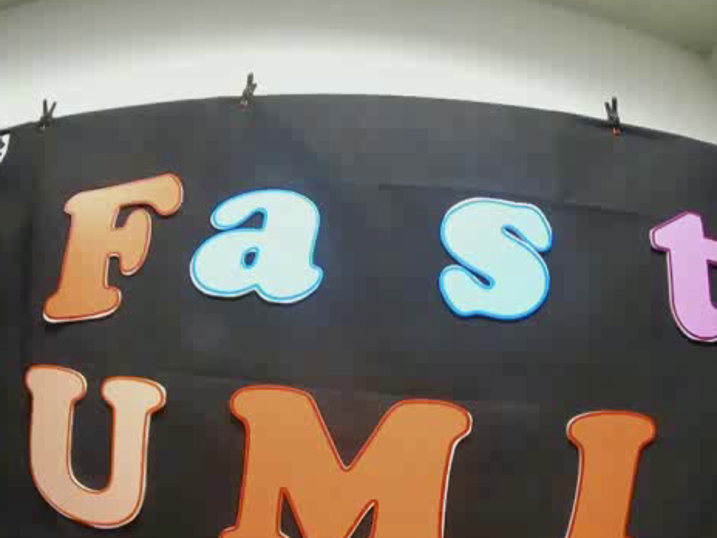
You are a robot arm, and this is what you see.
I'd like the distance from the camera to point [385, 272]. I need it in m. 0.820 m
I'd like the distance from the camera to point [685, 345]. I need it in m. 0.730 m
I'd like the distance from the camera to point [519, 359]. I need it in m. 0.738 m
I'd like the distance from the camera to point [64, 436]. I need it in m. 0.715 m
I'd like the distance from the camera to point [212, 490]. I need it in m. 0.670 m
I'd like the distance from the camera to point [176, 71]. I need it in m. 1.160 m
